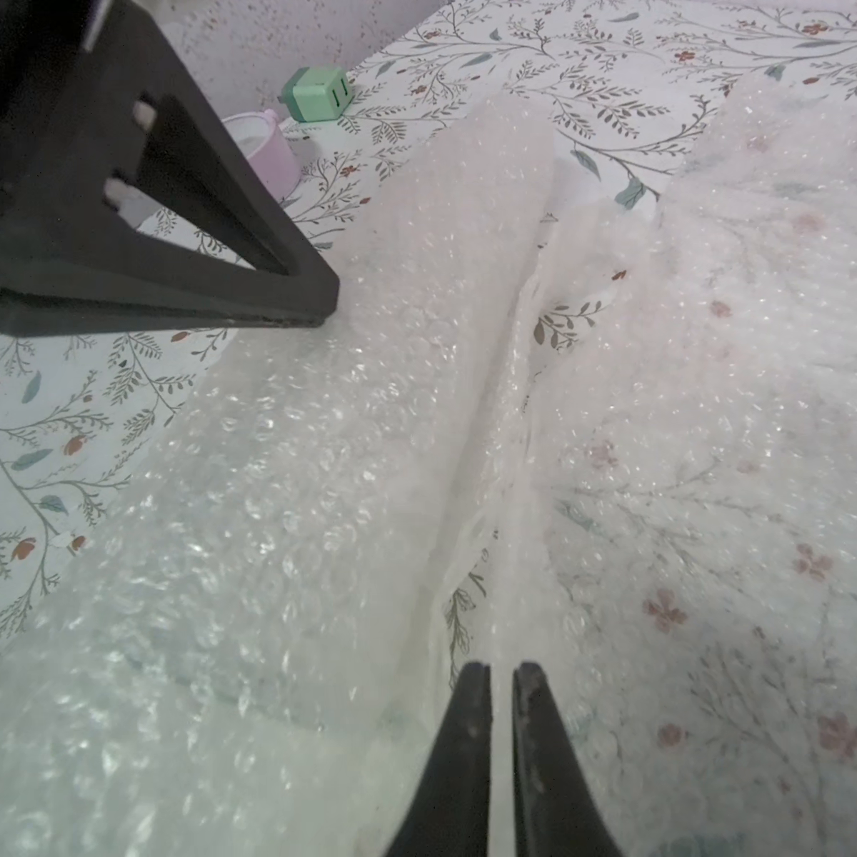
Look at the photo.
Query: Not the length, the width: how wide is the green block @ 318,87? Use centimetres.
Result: around 5.8 centimeters
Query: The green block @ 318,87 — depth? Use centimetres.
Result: around 40.7 centimeters
